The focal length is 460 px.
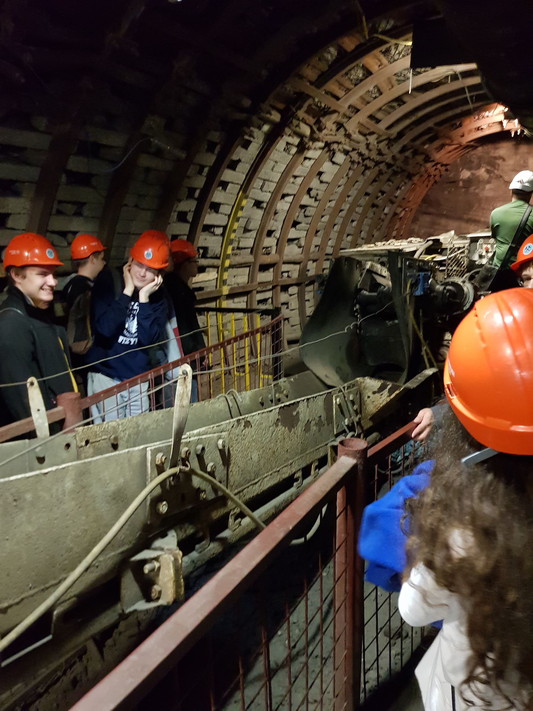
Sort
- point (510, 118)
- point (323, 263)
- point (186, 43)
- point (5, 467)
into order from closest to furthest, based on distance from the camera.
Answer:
point (5, 467) < point (186, 43) < point (510, 118) < point (323, 263)

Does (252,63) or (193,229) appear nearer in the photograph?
(252,63)

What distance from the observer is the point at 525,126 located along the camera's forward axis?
12.7 feet

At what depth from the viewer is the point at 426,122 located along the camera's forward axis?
31.0 feet

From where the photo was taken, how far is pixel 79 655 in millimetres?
2404

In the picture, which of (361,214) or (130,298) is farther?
(361,214)

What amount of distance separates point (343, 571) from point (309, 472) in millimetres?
1926

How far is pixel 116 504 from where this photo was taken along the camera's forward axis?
7.37ft

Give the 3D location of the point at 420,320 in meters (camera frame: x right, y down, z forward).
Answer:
(1.96, -0.45, 5.85)

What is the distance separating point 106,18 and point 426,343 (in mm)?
5061

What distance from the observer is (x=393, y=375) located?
5703 millimetres

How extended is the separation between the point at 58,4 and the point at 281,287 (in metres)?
5.51

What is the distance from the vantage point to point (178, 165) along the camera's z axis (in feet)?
17.4

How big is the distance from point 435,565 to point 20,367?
2.96 metres

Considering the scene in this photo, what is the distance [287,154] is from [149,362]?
168 inches

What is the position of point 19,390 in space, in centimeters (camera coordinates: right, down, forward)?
(-172, 25, 319)

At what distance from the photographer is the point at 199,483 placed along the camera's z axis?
8.50 ft

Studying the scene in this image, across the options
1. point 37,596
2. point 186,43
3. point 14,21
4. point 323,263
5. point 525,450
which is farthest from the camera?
point 323,263

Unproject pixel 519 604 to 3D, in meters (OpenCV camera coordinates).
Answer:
(0.62, 0.61, 1.13)

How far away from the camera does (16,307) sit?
3.31m

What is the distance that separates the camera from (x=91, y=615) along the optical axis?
2.18m

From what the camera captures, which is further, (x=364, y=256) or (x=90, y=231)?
(x=364, y=256)

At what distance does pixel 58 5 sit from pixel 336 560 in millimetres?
4496
